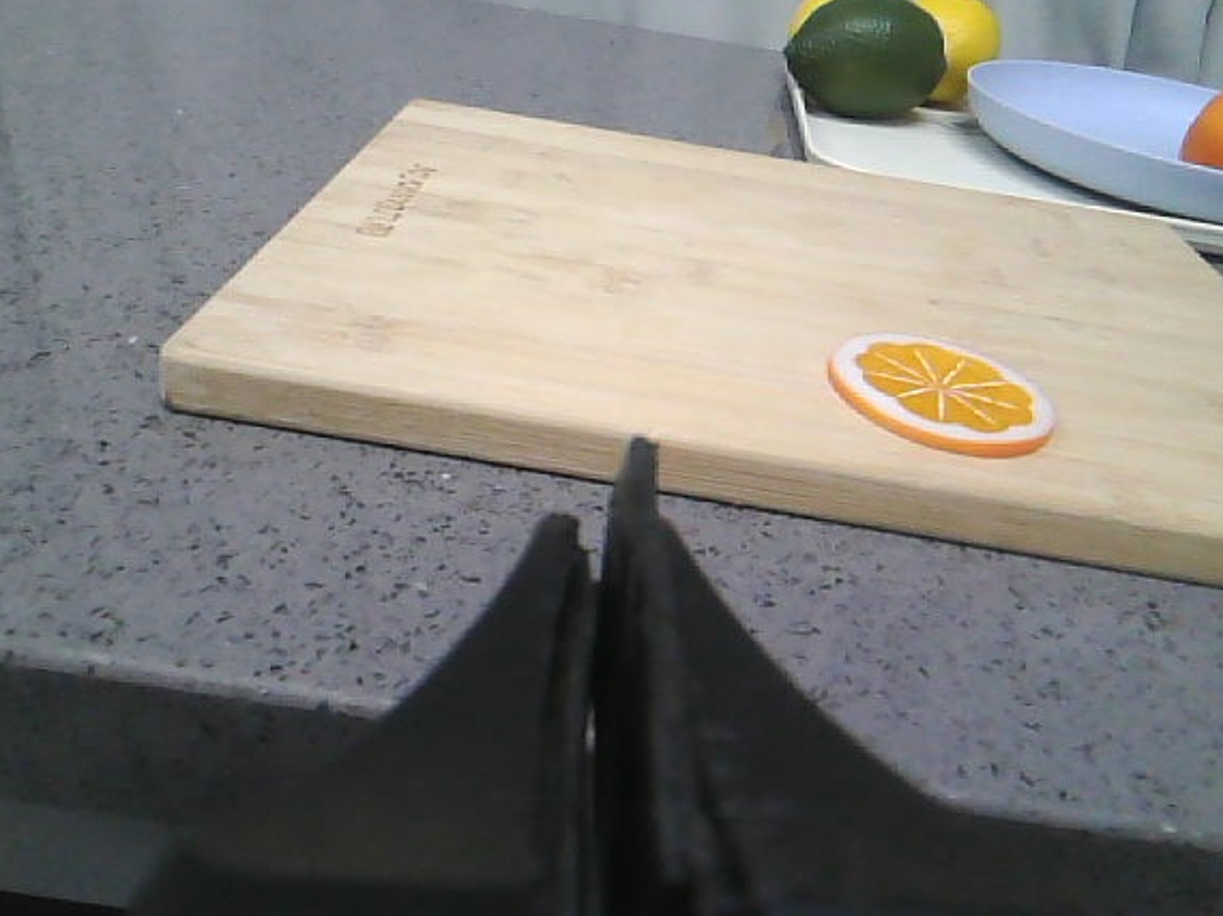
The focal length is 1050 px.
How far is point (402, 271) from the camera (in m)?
0.31
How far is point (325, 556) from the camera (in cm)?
21.9
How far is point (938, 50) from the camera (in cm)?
57.9
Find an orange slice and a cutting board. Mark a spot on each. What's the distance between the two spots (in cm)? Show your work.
Orange slice: at (936, 391), depth ~ 27.8 cm
Cutting board: at (520, 292), depth ~ 30.6 cm
Difference in the image plane ~ 11.6 cm
Depth difference = 30.6 - 27.8 = 2.8 cm
Distance = sqrt(difference in the image plane**2 + depth difference**2) = sqrt(11.6**2 + 2.8**2) = 11.9 cm
